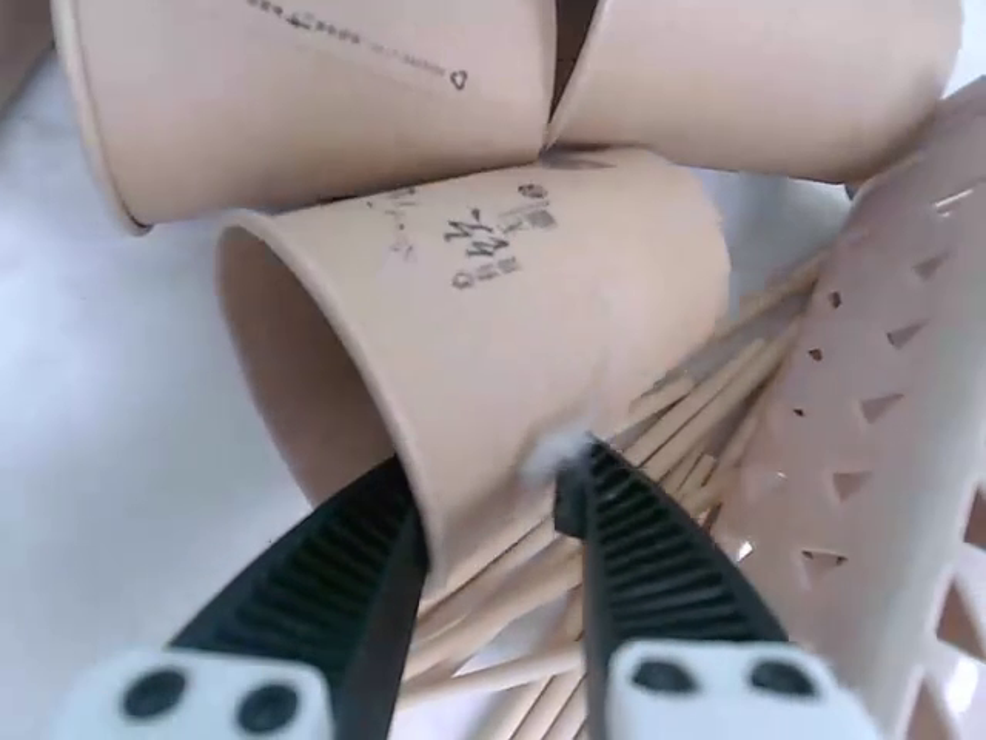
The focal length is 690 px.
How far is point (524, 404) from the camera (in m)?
0.11
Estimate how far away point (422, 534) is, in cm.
11.0
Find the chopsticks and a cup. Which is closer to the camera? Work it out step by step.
Chopsticks: at (678, 418), depth ~ 18.5 cm
Cup: at (493, 295), depth ~ 11.0 cm
Compare the depths: 11.0 < 18.5
Answer: cup
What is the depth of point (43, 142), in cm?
17.1
